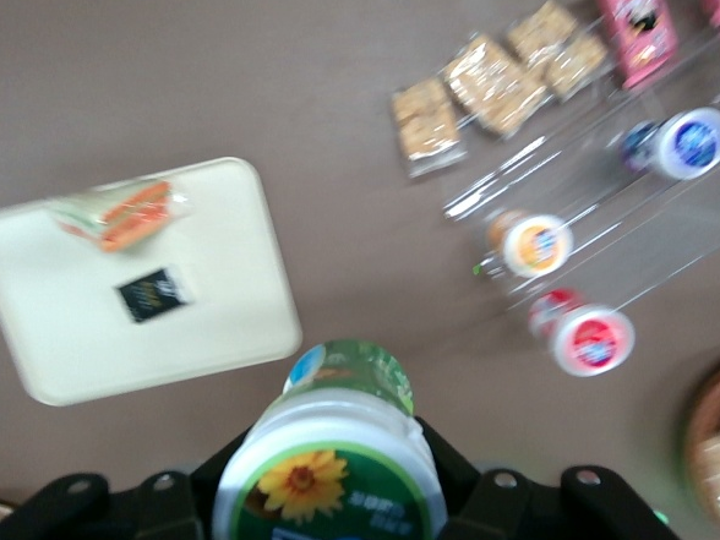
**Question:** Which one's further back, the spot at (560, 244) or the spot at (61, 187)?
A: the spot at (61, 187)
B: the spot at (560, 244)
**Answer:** A

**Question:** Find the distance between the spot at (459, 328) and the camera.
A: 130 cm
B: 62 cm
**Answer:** B

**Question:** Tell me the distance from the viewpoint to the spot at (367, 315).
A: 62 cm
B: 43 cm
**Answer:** A

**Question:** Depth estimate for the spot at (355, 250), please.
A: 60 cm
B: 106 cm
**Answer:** A

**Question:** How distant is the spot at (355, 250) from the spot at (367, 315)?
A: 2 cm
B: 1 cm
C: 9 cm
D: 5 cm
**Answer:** C

